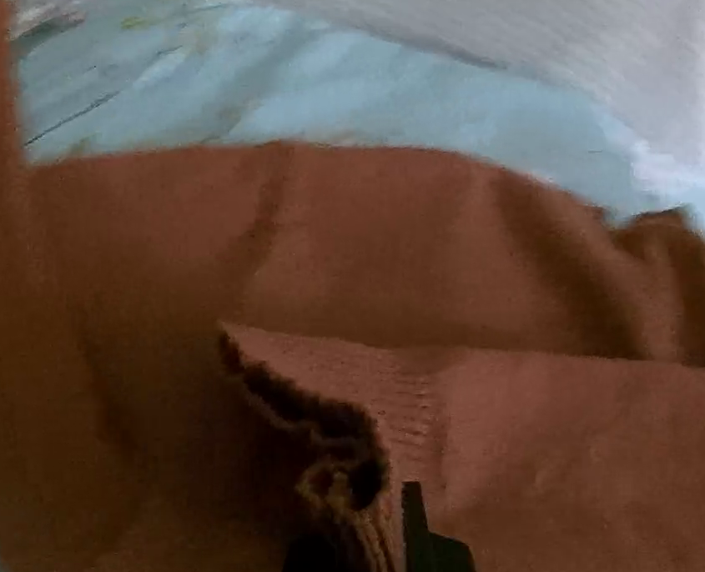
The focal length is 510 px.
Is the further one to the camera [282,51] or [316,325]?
[282,51]

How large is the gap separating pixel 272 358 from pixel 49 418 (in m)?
0.065

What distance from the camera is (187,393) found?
0.136 metres

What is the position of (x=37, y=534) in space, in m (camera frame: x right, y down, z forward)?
(-0.081, 0.059, 0.100)

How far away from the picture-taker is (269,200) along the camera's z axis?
192 millimetres

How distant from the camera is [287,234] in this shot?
0.182m

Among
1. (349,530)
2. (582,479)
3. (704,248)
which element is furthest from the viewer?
(704,248)

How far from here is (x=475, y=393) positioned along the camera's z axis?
0.141m

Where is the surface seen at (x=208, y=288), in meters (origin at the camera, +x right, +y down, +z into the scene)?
(-0.045, 0.000, 0.158)

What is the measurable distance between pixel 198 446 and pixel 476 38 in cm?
32.2

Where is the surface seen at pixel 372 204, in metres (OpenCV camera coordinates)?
(0.008, -0.032, 0.202)

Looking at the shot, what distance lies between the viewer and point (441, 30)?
0.328 m

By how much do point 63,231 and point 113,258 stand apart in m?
0.024

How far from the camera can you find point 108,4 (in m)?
0.285

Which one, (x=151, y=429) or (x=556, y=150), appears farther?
(x=556, y=150)

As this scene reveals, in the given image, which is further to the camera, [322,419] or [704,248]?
[704,248]

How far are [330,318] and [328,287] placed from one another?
0.041 ft

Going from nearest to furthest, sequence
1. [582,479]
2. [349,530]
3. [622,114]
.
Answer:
1. [349,530]
2. [582,479]
3. [622,114]

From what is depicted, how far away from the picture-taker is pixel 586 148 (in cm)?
31.5

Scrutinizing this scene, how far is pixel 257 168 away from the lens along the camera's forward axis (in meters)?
0.202

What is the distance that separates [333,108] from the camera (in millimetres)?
262

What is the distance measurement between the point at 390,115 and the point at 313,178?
9.2 cm
